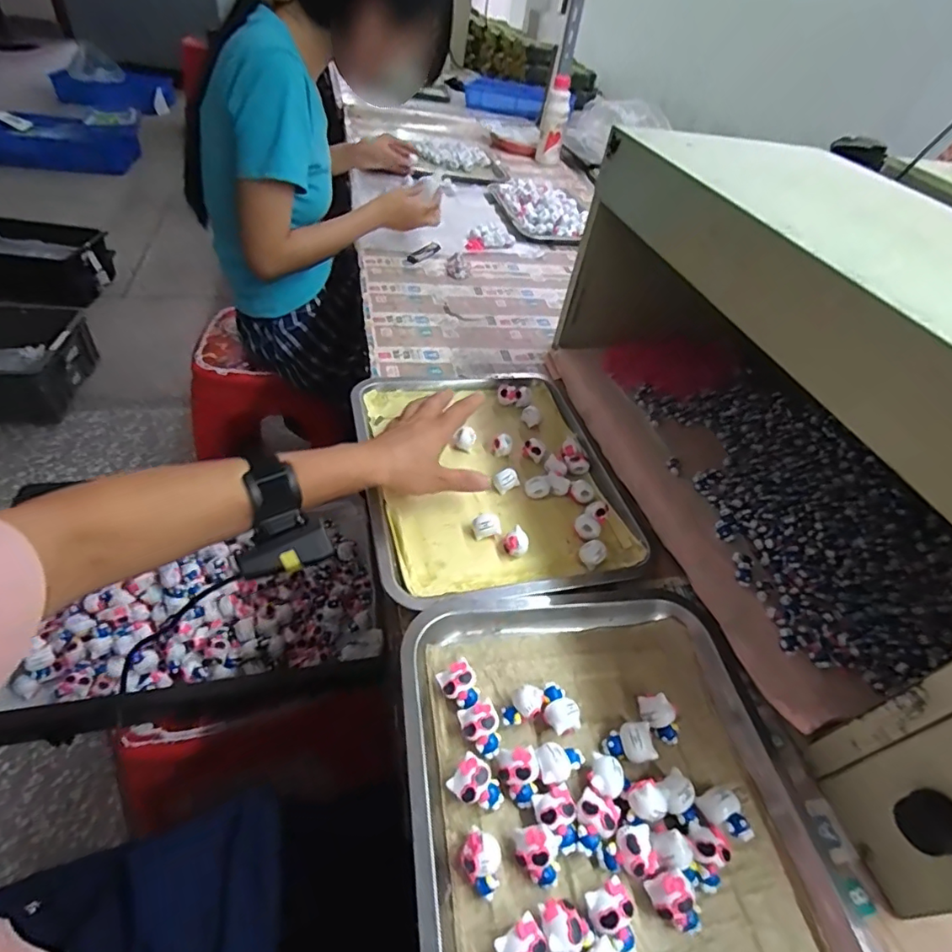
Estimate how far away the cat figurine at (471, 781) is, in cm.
33.9
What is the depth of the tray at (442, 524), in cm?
56.2
